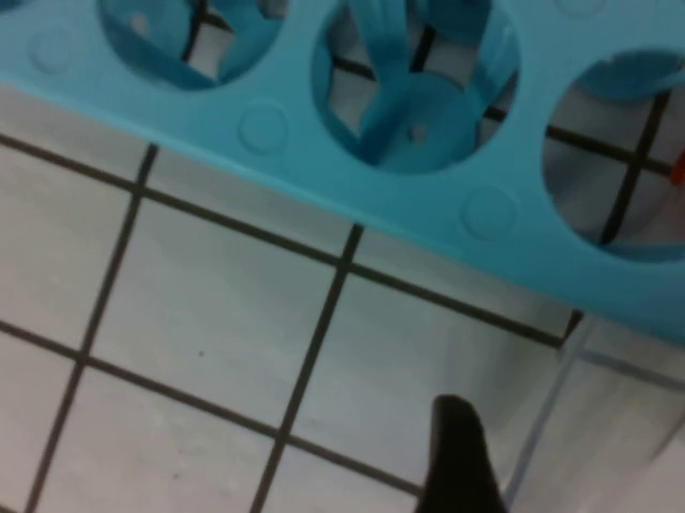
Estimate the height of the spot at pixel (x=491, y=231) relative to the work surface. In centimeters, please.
approx. 5.0 centimetres
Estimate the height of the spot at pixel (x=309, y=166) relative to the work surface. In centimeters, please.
approx. 5.0 centimetres
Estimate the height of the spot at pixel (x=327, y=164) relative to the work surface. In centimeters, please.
approx. 5.0 centimetres
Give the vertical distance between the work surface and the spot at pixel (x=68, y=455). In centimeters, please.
approx. 0.0 centimetres
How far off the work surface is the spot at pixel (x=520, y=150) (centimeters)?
approx. 5.1 centimetres
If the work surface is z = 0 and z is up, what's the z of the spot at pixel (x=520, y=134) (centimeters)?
approx. 5.1 centimetres
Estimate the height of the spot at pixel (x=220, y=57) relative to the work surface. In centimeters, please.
approx. 0.0 centimetres
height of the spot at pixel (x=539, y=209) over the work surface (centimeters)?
approx. 5.0 centimetres
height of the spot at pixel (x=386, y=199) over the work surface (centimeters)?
approx. 5.0 centimetres
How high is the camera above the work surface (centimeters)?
approx. 14.9 centimetres
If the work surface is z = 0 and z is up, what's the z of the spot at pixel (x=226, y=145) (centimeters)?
approx. 5.1 centimetres
